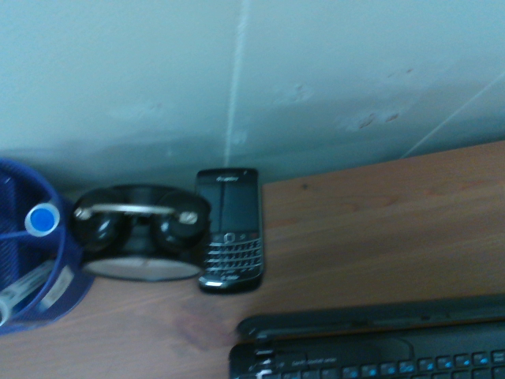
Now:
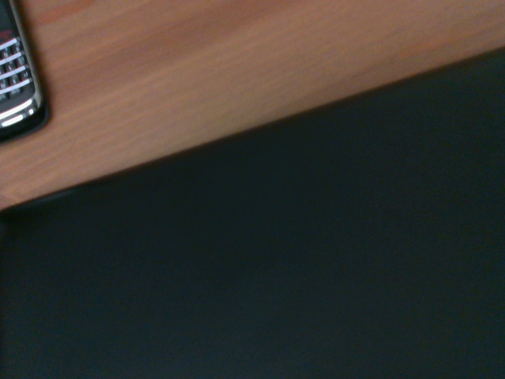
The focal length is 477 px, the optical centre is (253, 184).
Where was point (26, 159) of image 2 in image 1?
[243, 303]
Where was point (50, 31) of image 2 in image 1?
[272, 233]
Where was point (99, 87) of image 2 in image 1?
[291, 271]
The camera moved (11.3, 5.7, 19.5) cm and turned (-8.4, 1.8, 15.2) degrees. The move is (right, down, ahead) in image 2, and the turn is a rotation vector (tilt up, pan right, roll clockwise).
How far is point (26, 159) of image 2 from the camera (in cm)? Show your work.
Match in image 1: (243, 303)
Lens distortion: small
With the camera's turn undone = (243, 303) rotated by (8.4, -1.8, -15.2) degrees = (250, 232)
Disparity in x = 250 − 26 = 224 px
Pixels from centre = 250 − 253 = -3 px
Depth = (focal length × move right − pixels from centre × move ahead) ÷ disparity = (477 × 11.3 − (-3) × 19.5) ÷ 224 = (5390.1 − (-58.5)) ÷ 224 = 5448.6 ÷ 224 = 24.3 cm
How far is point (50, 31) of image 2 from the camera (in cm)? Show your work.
Match in image 1: (272, 233)
Lens distortion: small
With the camera's turn undone = (272, 233) rotated by (8.4, -1.8, -15.2) degrees = (260, 159)
Disparity in x = 260 − 50 = 210 px
Pixels from centre = 260 − 253 = 7 px
Depth = (focal length × move right − pixels from centre × move ahead) ÷ disparity = (477 × 11.3 − 7 × 19.5) ÷ 210 = (5390.1 − 136.5) ÷ 210 = 5253.6 ÷ 210 = 25.0 cm
